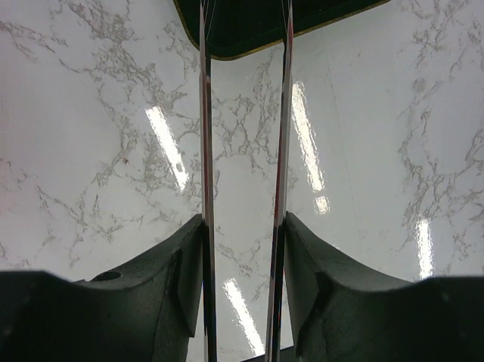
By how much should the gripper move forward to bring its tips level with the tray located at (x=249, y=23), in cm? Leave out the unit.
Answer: 17.1
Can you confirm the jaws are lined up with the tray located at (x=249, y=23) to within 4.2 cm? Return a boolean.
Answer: true
